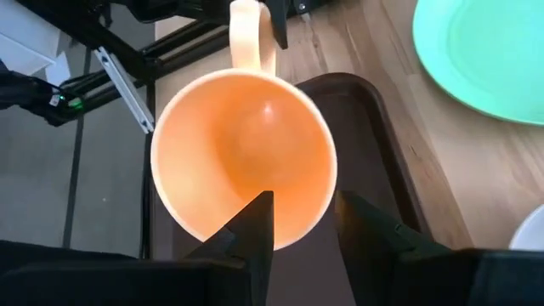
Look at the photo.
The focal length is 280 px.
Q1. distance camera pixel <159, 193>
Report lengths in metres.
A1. about 0.132 metres

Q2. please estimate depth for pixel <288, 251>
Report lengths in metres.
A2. about 0.338 metres

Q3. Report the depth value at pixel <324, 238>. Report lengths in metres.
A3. about 0.326 metres

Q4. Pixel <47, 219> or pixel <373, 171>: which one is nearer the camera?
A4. pixel <373, 171>

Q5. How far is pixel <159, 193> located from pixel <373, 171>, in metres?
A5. about 0.259 metres

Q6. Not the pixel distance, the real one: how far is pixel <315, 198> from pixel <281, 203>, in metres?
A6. about 0.025 metres

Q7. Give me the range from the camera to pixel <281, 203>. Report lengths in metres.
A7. about 0.151 metres

